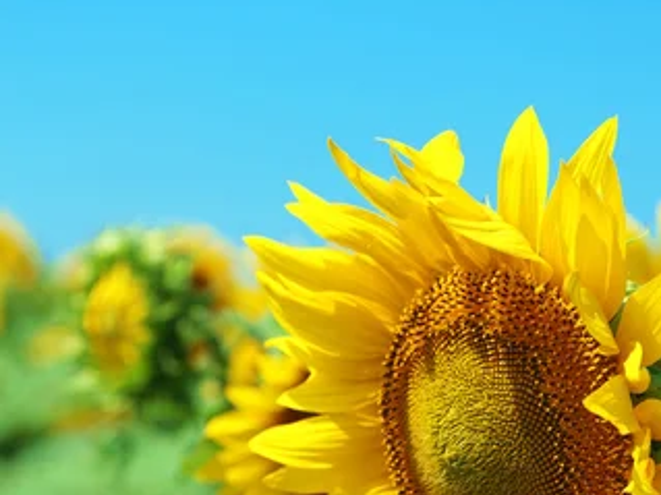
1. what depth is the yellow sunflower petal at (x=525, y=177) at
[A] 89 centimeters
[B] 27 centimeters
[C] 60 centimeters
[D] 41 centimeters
A
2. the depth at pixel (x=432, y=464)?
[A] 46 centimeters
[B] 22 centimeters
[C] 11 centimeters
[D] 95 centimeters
D
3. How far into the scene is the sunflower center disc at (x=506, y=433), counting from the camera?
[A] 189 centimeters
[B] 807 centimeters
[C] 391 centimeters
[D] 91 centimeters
D
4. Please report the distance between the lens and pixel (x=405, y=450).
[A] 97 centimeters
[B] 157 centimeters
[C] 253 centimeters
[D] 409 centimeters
A
